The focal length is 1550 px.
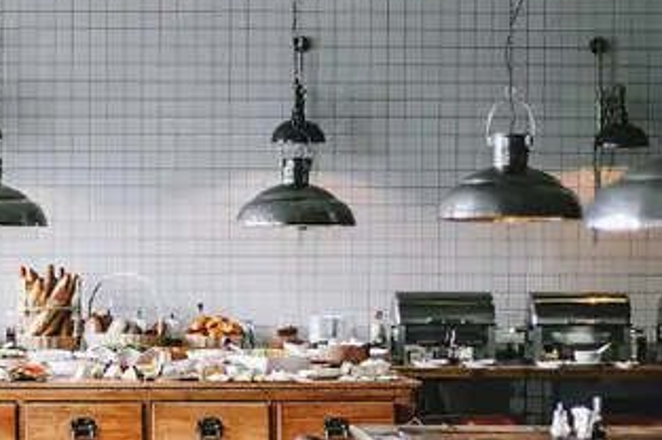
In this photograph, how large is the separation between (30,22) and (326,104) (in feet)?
6.66

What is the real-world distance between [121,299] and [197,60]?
1657 millimetres

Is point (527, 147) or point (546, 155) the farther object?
point (546, 155)

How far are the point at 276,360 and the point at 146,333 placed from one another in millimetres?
1952

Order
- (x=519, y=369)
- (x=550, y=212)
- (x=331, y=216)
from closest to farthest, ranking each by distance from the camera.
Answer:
1. (x=550, y=212)
2. (x=331, y=216)
3. (x=519, y=369)

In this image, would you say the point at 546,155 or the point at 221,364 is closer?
the point at 221,364

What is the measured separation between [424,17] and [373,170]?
106 centimetres

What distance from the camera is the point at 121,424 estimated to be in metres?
7.58

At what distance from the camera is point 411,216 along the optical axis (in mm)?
10438

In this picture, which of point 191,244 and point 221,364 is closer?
point 221,364

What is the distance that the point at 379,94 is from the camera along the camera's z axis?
34.2 feet

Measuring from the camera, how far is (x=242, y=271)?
10.3 meters

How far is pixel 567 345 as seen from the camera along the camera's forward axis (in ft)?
32.9

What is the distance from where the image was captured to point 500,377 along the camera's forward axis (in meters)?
9.36

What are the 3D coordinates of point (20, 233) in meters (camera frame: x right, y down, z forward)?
(-2.05, 0.08, 10.13)

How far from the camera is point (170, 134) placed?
10.3 m

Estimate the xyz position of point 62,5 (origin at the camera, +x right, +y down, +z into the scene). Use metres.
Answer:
(-1.77, -1.42, 10.22)

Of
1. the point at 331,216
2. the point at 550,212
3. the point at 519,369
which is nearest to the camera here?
the point at 550,212

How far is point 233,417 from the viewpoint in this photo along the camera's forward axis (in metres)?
7.66

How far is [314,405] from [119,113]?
3.26 meters

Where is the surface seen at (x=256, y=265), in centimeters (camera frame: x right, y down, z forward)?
(-49, 30, 1031)

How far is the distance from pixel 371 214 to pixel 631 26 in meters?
2.13

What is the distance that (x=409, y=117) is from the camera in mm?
10431
